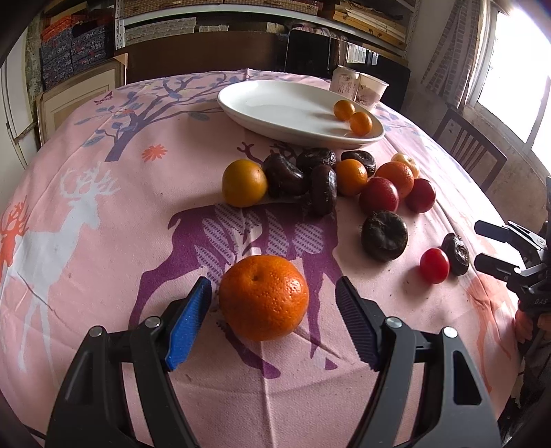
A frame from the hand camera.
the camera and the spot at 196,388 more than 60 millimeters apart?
yes
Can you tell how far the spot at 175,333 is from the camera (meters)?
0.068
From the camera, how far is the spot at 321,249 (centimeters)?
15.8
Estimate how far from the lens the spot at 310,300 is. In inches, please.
5.2
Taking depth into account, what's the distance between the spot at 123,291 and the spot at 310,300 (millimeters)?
127
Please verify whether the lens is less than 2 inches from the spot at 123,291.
no
